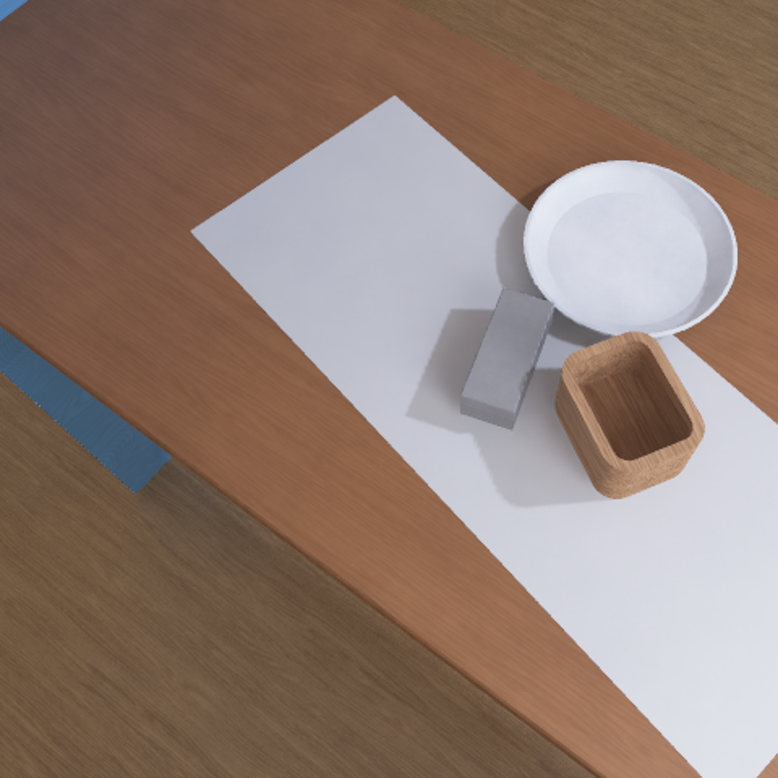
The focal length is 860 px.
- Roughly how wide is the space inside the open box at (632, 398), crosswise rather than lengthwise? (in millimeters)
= 66
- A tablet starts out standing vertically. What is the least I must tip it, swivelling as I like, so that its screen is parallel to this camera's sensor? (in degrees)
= 64
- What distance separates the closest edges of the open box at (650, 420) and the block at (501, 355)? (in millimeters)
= 25
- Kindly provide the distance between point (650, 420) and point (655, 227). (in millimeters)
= 200
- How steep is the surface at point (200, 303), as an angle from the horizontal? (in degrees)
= 0
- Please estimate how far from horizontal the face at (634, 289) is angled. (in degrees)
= 0
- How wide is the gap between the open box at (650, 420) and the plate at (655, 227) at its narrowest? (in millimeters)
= 18
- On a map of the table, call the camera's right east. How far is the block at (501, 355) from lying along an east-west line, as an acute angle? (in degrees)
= 68
